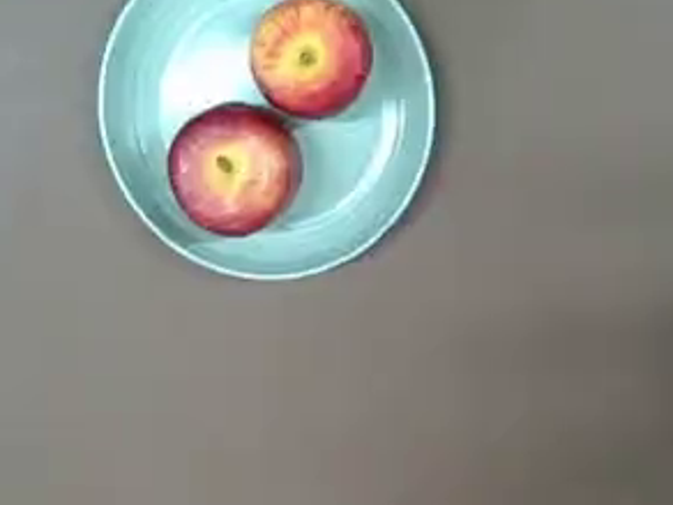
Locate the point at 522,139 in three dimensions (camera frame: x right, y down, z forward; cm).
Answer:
(11.7, -7.0, 56.4)

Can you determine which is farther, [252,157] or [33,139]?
[33,139]

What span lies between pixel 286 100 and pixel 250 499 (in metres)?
0.277

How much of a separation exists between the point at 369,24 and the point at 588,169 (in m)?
0.162

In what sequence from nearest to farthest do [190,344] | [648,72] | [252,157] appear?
[252,157]
[648,72]
[190,344]

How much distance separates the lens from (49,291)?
59.5 cm

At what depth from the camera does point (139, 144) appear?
1.846 ft

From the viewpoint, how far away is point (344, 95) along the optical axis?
0.504m

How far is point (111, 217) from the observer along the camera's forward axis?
586 millimetres

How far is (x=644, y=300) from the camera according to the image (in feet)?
1.885

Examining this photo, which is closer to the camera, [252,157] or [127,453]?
[252,157]

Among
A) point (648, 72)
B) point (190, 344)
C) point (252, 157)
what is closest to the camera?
point (252, 157)

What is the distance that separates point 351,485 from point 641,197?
271 mm

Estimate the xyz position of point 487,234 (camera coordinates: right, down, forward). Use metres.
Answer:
(0.097, -0.011, 0.574)

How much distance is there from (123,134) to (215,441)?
0.687 ft

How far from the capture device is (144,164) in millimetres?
563

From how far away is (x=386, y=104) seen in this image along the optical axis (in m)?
0.556

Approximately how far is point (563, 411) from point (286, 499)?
19.9 cm

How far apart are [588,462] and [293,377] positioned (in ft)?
0.687

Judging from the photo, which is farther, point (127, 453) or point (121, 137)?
point (127, 453)

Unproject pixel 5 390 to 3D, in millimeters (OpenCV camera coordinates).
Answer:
(-222, 94, 607)

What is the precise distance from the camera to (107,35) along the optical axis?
1.867ft

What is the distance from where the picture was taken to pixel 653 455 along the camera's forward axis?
58.9 cm
